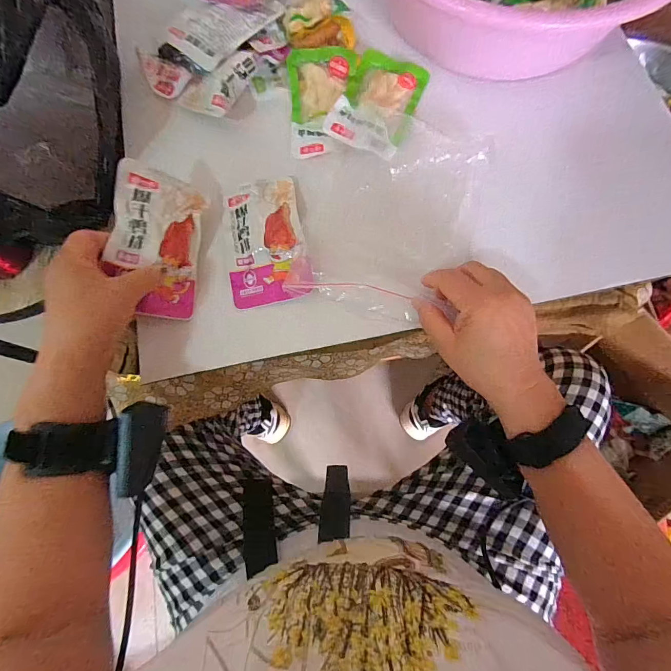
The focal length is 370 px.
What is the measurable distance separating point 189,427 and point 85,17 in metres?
0.407

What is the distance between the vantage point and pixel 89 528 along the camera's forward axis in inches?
10.51

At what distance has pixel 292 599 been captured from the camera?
0.225 m

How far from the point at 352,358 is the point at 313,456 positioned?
505 millimetres

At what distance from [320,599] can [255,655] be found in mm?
46

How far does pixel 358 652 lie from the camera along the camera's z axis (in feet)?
0.686

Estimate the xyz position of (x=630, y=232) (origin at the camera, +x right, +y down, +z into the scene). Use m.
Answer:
(0.303, -0.106, 0.382)

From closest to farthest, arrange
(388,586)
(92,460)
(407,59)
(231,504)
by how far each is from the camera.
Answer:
(388,586)
(92,460)
(231,504)
(407,59)

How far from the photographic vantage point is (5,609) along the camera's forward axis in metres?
0.229

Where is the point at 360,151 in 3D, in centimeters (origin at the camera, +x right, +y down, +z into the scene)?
(2.6, -19.5, 39.4)

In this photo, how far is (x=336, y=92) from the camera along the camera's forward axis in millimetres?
412

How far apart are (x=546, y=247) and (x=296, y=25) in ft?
1.257

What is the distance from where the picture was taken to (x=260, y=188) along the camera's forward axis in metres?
0.388

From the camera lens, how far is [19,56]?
0.327 metres

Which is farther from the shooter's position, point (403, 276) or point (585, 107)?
point (585, 107)

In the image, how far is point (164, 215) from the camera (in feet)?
1.127

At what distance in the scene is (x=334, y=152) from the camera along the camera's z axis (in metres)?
0.401

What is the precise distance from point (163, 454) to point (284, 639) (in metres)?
0.245

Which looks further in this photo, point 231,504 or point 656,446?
point 656,446

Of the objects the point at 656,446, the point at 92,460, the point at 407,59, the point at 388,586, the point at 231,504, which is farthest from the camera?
the point at 656,446

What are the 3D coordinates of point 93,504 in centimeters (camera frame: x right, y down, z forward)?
(-17.7, 12.4, 27.1)

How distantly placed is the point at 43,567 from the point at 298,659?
17.9 cm

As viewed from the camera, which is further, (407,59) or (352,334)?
(407,59)
